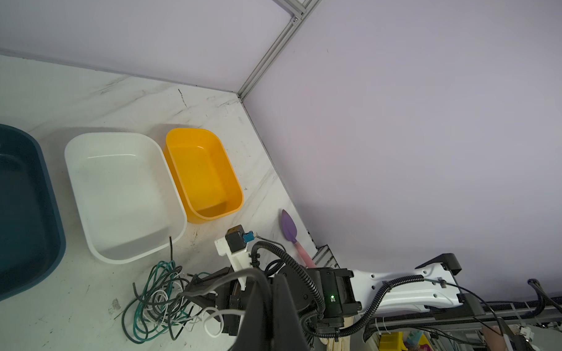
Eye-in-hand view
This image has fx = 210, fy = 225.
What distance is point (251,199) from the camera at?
~68.4 cm
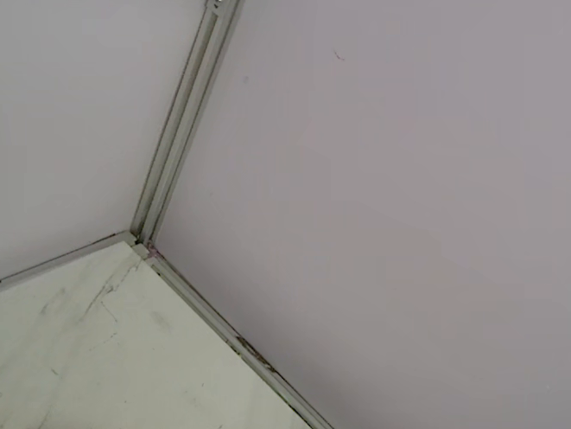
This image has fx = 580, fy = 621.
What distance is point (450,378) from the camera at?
~71.5 cm
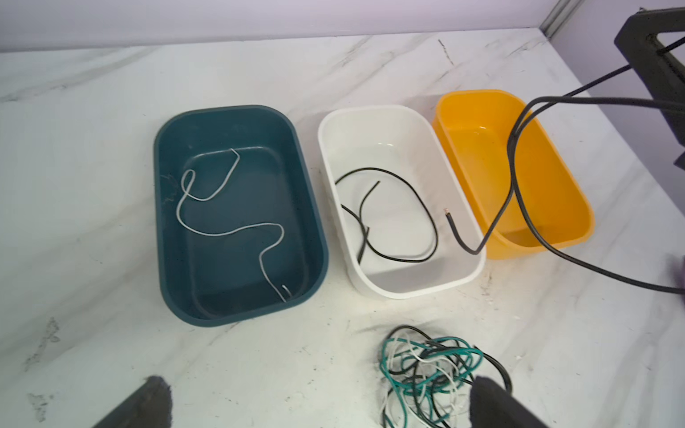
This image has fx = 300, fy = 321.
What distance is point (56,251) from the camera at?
~31.7 cm
